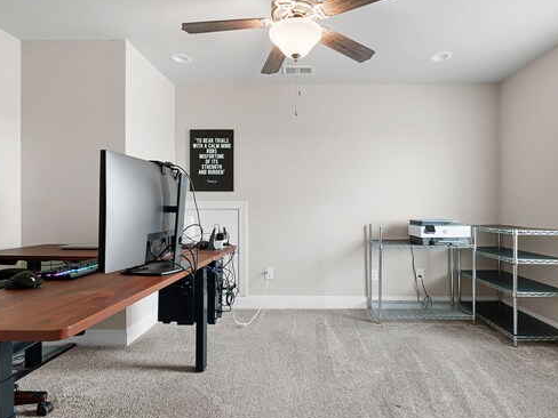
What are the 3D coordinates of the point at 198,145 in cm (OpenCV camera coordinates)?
(-83, -66, 330)

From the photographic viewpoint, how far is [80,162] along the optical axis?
2.53 metres

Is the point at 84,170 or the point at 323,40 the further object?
the point at 84,170

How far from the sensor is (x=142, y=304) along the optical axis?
8.70 ft

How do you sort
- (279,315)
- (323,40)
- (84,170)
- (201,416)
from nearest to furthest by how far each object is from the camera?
(201,416), (323,40), (84,170), (279,315)

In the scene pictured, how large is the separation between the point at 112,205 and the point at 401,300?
9.67 feet

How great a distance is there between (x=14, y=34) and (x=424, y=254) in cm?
401

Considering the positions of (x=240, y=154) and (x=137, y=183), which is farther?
(x=240, y=154)

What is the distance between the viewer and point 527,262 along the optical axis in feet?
7.26

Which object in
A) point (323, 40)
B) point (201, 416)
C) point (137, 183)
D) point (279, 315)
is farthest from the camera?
point (279, 315)

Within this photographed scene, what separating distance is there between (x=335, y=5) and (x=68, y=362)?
9.02ft

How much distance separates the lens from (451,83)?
123 inches

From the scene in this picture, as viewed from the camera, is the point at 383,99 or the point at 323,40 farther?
the point at 383,99

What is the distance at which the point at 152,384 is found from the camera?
1.88 metres

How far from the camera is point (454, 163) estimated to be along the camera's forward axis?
3.14 m

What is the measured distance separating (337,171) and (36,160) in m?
2.61

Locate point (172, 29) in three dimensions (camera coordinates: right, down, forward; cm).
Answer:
(-77, -131, 231)

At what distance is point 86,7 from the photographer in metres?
2.10

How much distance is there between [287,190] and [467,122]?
2.01 meters

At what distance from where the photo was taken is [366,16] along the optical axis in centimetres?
206

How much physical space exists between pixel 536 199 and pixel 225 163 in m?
2.92

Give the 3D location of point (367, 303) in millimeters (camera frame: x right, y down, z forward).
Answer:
(923, 976, 3139)

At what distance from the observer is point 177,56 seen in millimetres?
2709
